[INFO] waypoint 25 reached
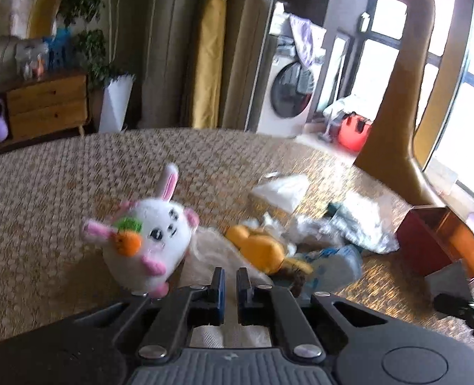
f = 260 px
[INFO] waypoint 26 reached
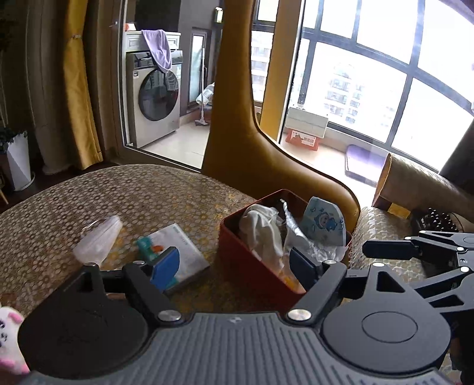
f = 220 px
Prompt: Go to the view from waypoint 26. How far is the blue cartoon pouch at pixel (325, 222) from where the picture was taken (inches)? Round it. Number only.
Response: 15

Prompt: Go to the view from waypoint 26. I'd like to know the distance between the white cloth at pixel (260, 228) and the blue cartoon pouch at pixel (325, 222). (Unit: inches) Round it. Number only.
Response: 5

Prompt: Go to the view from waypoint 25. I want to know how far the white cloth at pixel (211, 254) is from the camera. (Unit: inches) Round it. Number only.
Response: 11

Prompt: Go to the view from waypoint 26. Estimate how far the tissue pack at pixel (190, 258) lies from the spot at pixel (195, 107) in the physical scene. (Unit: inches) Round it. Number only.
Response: 92

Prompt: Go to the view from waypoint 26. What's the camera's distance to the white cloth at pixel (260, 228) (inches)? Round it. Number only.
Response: 14

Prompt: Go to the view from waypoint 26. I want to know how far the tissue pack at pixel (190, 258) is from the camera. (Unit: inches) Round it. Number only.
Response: 14

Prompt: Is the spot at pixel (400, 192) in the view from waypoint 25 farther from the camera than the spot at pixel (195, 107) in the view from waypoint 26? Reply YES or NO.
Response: NO

